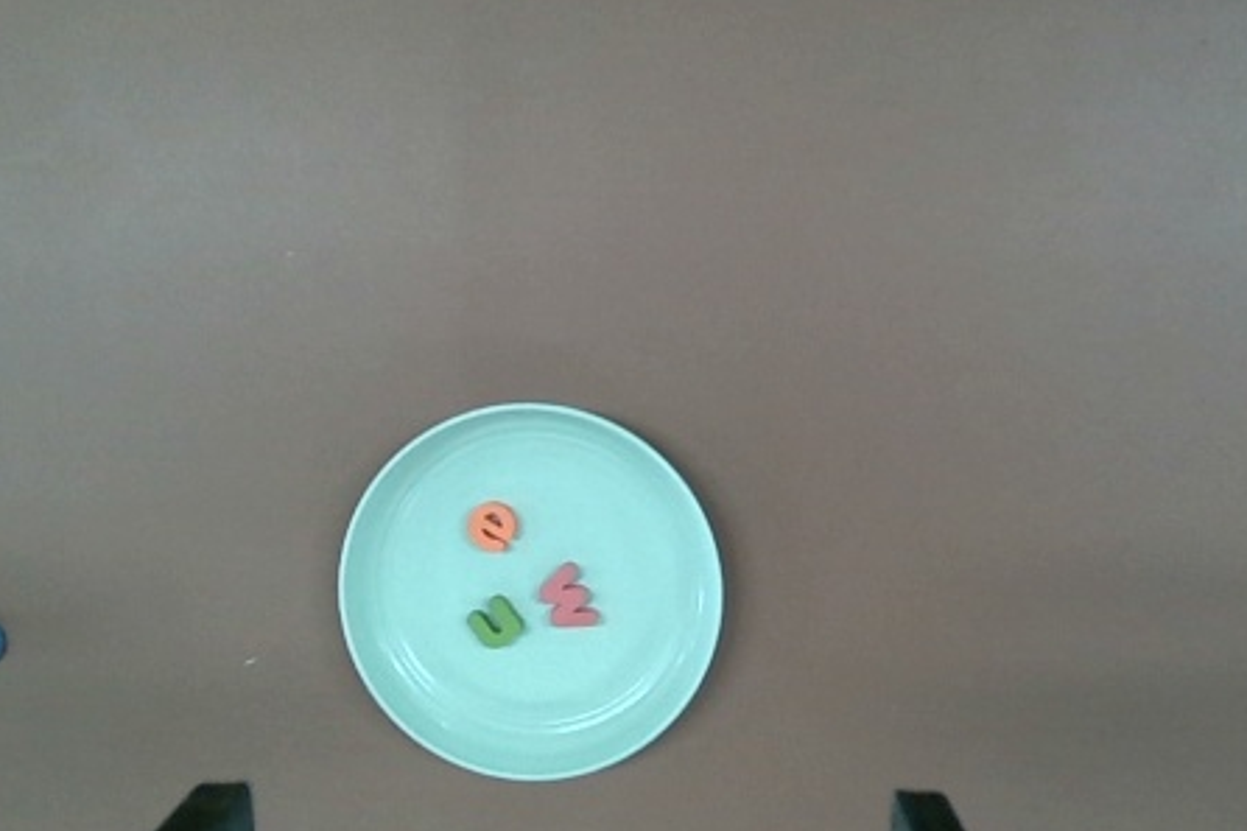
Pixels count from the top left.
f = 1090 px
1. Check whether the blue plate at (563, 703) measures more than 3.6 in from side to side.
yes
